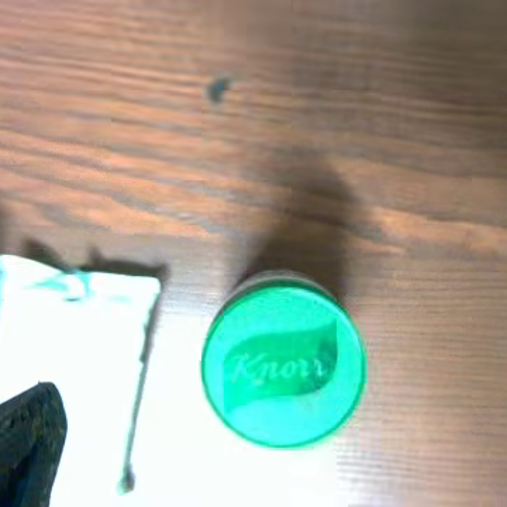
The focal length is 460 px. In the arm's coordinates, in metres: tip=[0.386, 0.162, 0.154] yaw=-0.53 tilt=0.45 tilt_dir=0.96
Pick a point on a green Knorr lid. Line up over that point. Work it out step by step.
Green Knorr lid: at (283, 364)
Spot straight below the gripper: (280, 345)
Gap right in the picture ~ 0.001 m
Gap up in the picture ~ -0.008 m
Picture right, in the arm's axes = (cos(yaw), sin(yaw)) = (cos(-0.53), sin(-0.53)) = (0.863, -0.506)
Picture up, in the arm's axes = (-sin(yaw), cos(yaw)) = (0.506, 0.863)
Move = gap right * picture right + gap up * picture up = 0.001 * (0.863, -0.506) + (-0.008) * (0.506, 0.863) = (-0.003, -0.007) m
Target = tip + move = (0.386, 0.162) + (-0.003, -0.007) = (0.383, 0.155) m
Length of the move = sqrt((-0.003)**2 + (-0.007)**2) = 0.008 m
Lined up already (within 0.02 m)? 0.008 < 0.02, so yes
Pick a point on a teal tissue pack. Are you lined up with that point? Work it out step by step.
Teal tissue pack: at (73, 366)
Spot straight below the gripper: (280, 345)
Gap right in the picture ~ -0.106 m
Gap up in the picture ~ -0.024 m
Picture right, in the arm's axes = (cos(yaw), sin(yaw)) = (cos(-0.53), sin(-0.53)) = (0.863, -0.506)
Picture up, in the arm's axes = (-sin(yaw), cos(yaw)) = (0.506, 0.863)
Move = gap right * picture right + gap up * picture up = -0.106 * (0.863, -0.506) + (-0.024) * (0.506, 0.863) = (-0.104, 0.033) m
Target = tip + move = (0.386, 0.162) + (-0.104, 0.033) = (0.282, 0.195) m
Length of the move = sqrt((-0.104)**2 + 0.033**2) = 0.109 m
Lined up (within 0.02 m)? 0.109 >= 0.02, so no
